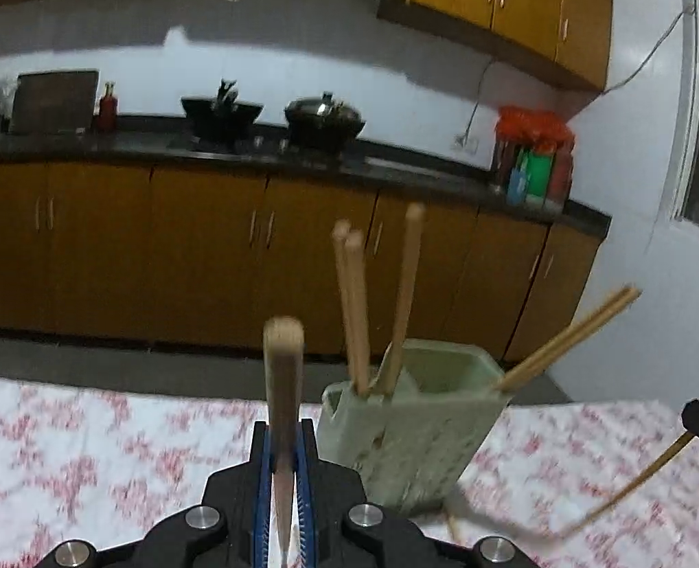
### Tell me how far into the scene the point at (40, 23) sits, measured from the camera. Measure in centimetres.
130.6 cm, roughly.

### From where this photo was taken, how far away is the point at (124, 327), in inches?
About 55.6 in.

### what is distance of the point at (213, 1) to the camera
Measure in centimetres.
I'd estimate 152.8 cm.

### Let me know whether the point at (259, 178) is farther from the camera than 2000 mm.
nope

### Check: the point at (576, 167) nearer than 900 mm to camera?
nope

